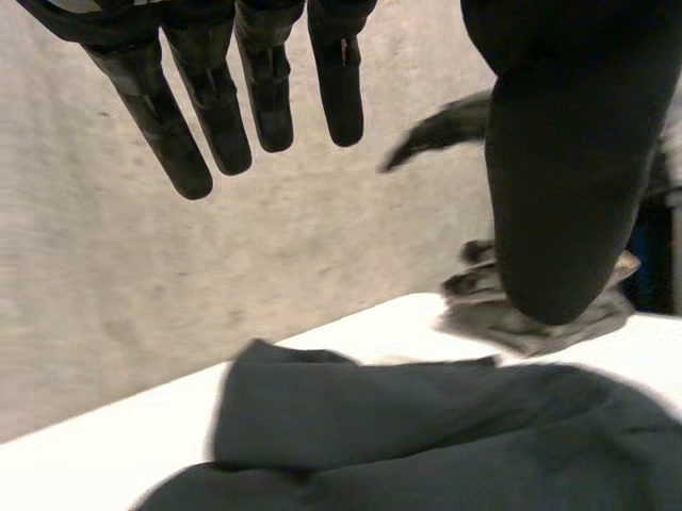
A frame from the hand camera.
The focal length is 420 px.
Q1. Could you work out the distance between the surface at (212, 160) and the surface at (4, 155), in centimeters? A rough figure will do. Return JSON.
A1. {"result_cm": 28}

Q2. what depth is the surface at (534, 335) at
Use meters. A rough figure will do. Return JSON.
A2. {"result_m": 0.56}

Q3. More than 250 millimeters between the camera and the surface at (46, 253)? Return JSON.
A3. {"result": true}

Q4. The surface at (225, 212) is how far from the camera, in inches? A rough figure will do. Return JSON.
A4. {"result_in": 29}

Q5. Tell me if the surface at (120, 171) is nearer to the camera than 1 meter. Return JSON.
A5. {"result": true}

